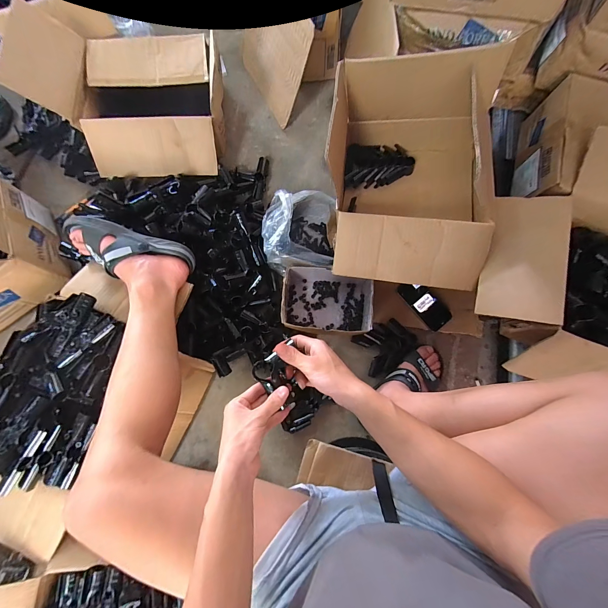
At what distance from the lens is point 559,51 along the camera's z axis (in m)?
0.636

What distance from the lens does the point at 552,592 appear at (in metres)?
0.227

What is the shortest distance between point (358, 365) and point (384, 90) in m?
0.670

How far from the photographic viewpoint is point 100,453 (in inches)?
16.29

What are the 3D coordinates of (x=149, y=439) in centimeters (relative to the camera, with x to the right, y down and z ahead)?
(-25.3, 22.2, 46.3)

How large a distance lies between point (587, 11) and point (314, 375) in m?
0.913

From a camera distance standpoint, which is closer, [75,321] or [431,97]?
[75,321]

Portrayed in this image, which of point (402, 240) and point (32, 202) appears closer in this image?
point (402, 240)

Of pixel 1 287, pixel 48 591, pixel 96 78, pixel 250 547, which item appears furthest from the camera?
pixel 96 78

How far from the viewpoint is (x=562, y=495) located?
0.333 m

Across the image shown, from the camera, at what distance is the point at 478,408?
1.446 feet

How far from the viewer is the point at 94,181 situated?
0.819 metres

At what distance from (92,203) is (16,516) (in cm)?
70.4

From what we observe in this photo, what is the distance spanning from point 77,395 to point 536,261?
929mm

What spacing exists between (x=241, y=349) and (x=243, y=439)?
0.331 meters

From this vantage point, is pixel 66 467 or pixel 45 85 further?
pixel 45 85

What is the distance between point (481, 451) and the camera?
1.295 ft

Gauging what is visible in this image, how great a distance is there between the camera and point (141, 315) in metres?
0.542

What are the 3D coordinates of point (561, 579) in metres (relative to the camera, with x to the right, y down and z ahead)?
(0.208, 0.223, 0.229)

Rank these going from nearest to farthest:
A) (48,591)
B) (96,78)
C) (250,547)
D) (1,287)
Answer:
(250,547) → (48,591) → (1,287) → (96,78)

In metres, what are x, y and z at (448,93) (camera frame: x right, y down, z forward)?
(0.318, -0.463, 0.624)

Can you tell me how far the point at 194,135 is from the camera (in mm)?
727

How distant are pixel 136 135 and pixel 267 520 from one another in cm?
89.9
